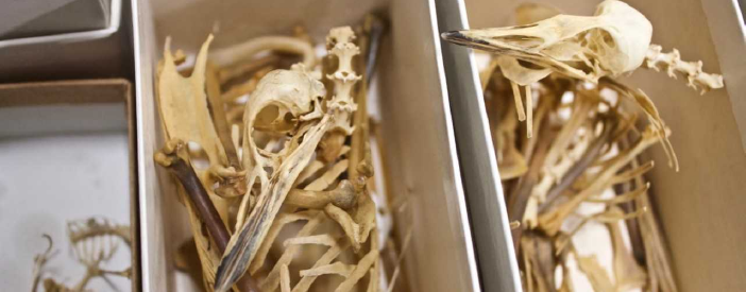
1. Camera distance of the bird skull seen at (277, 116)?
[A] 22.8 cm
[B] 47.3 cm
B
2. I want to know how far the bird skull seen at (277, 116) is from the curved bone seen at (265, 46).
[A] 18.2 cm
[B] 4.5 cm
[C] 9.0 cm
C
